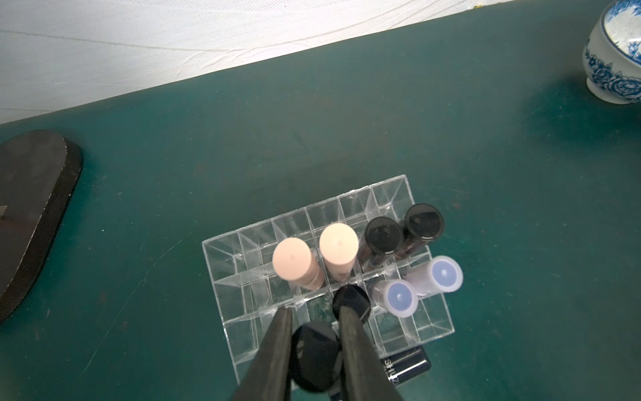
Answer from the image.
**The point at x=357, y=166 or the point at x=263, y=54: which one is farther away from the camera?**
the point at x=263, y=54

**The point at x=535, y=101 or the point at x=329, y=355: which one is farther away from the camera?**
the point at x=535, y=101

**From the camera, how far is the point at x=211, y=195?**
about 0.245 metres

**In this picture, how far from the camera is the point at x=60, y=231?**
about 0.247 metres

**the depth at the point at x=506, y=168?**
about 0.224 metres

